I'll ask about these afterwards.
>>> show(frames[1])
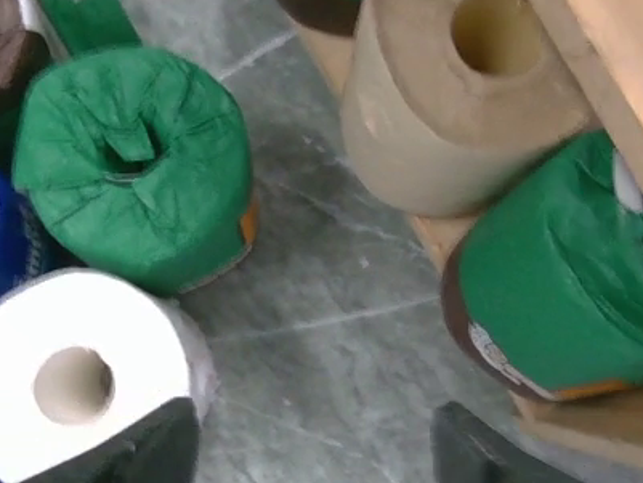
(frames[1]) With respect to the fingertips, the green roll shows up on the left side of the frame.
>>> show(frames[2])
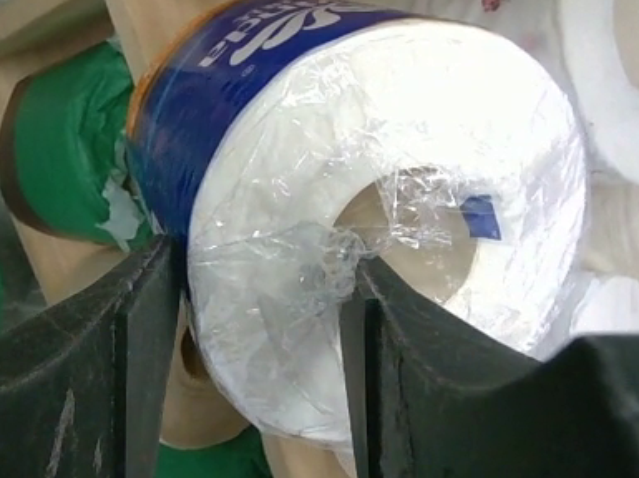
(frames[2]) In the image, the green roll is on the left.
